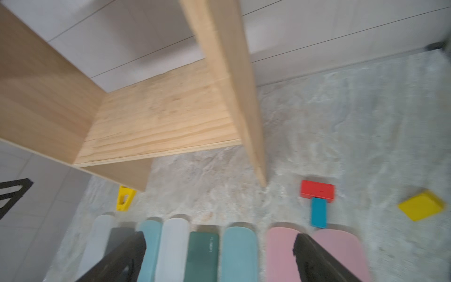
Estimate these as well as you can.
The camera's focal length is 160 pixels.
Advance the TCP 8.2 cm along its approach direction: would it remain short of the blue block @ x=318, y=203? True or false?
True
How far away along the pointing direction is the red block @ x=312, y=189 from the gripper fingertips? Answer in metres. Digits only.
0.195
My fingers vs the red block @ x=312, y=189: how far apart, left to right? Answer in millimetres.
right: 190
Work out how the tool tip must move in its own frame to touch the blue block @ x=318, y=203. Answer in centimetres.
right: 19.8, then down: 14.7, then forward: 17.8
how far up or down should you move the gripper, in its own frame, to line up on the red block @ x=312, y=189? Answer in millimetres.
down: 129
